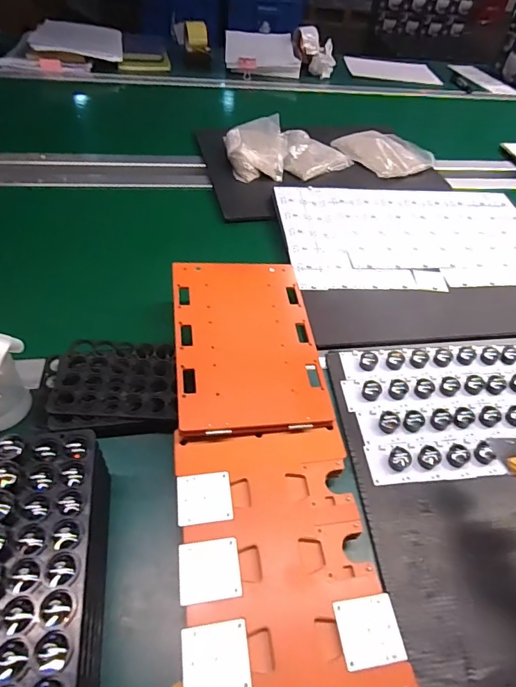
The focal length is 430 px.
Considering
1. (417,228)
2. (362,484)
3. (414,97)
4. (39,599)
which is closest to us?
(39,599)

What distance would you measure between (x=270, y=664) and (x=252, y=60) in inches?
52.62

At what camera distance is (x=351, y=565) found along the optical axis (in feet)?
1.24

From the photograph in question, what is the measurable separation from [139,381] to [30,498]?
168 millimetres

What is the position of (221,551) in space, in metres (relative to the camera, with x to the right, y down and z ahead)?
(-0.031, 0.177, 0.374)

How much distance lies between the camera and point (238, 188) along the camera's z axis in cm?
80.2

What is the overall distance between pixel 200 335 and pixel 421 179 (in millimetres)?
662

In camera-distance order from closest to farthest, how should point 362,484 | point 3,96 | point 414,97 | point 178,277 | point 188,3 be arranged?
point 362,484 < point 178,277 < point 3,96 < point 414,97 < point 188,3

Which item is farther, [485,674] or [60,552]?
[485,674]

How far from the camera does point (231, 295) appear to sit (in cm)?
53.3

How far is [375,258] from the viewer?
2.226ft

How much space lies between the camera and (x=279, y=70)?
3.983ft

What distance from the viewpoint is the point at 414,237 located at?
719mm

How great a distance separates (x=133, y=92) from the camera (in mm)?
1172

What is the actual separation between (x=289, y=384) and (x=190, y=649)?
24.4 centimetres

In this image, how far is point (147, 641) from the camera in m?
0.36

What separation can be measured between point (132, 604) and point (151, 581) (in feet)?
0.07

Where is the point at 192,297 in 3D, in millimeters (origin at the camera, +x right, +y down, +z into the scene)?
(-79, -55, 521)

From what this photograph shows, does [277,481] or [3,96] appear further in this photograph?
[3,96]

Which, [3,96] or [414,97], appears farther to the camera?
[414,97]

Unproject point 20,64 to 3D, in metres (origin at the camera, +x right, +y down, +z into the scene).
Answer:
(-0.621, -0.731, 1.124)

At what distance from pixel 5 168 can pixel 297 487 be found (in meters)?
0.74

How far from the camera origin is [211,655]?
1.078ft
